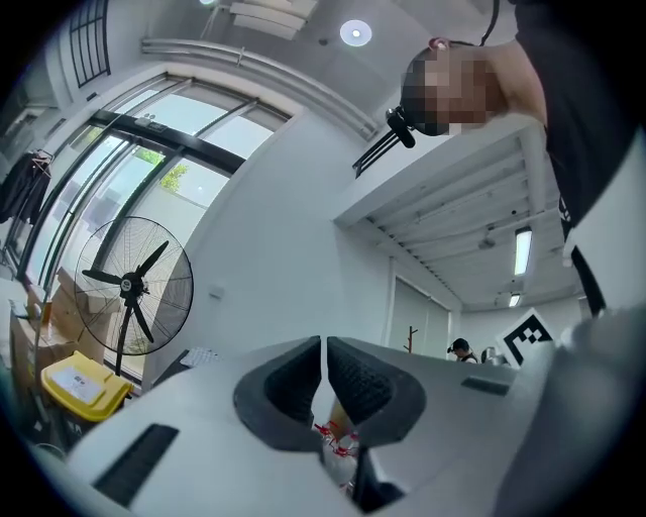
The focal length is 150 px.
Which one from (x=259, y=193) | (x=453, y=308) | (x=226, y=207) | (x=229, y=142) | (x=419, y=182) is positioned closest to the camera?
(x=419, y=182)

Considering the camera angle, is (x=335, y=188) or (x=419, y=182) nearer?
(x=419, y=182)

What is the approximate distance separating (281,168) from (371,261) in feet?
5.445

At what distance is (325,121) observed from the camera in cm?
233.7

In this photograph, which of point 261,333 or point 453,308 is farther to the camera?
point 453,308

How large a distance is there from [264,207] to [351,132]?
281.3cm

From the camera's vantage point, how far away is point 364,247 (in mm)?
2022

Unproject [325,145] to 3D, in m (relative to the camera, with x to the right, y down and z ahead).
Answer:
(0.041, -1.818, 2.122)

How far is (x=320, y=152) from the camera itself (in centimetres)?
201.5

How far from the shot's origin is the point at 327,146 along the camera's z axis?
2141 mm

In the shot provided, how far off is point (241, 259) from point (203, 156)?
1.566 m

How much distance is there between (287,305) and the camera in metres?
1.323

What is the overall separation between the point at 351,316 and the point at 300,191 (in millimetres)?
1563

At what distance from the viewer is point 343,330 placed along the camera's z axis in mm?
1568

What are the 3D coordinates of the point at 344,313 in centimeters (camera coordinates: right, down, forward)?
(24.0, 60.8, 162.3)

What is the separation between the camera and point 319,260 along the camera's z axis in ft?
5.270

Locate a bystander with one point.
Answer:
(458, 349)

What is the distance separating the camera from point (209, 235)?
1098mm
